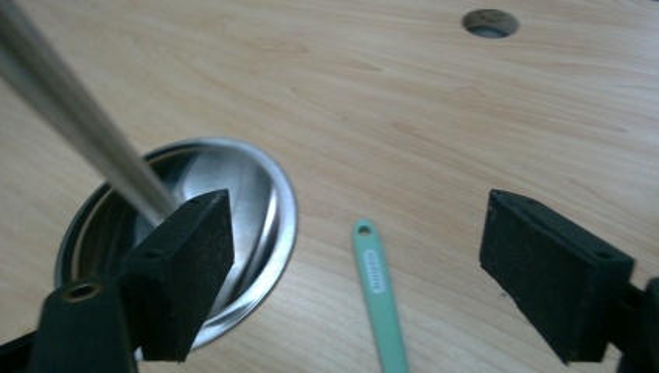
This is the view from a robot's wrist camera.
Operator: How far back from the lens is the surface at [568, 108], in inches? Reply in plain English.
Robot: In camera coordinates, the surface at [568, 108] has a depth of 9.5 inches.
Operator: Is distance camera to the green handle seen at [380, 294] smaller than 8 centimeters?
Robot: No.
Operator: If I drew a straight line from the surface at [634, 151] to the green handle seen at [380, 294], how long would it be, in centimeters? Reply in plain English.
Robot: The straight-line distance between the surface at [634, 151] and the green handle seen at [380, 294] is 19.2 centimeters.
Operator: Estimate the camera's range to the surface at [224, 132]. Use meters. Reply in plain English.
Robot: Relative to the camera, the surface at [224, 132] sits at a depth of 0.257 meters.
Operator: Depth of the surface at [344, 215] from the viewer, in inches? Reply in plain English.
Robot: Seen from the camera, the surface at [344, 215] lies at a depth of 8.1 inches.
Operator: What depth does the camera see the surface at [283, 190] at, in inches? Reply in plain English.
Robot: The surface at [283, 190] sits 8.5 inches from the camera.
